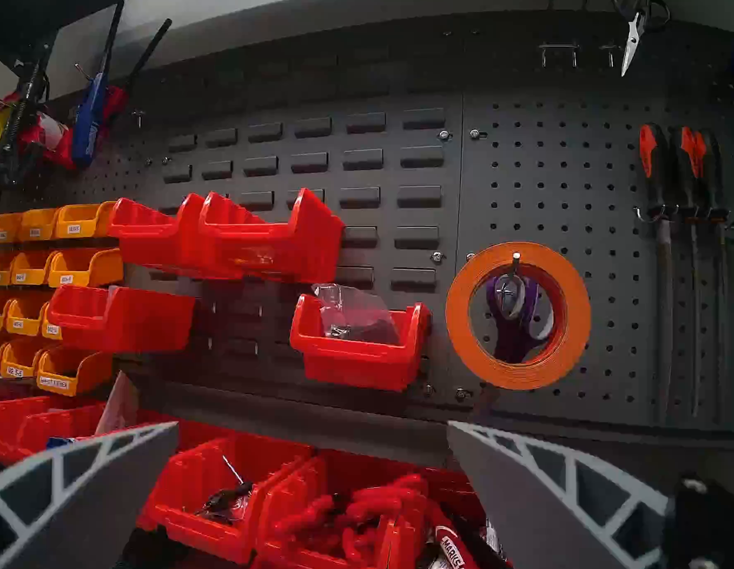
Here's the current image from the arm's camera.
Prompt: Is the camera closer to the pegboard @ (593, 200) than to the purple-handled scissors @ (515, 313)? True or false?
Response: False

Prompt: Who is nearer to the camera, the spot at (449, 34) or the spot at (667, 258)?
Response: The spot at (667, 258)

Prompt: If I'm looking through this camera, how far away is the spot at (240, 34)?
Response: 752 millimeters

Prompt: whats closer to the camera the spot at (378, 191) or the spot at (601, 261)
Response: The spot at (601, 261)

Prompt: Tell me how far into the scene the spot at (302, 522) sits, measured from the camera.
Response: 296 millimeters

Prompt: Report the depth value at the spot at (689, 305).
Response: 407 millimeters

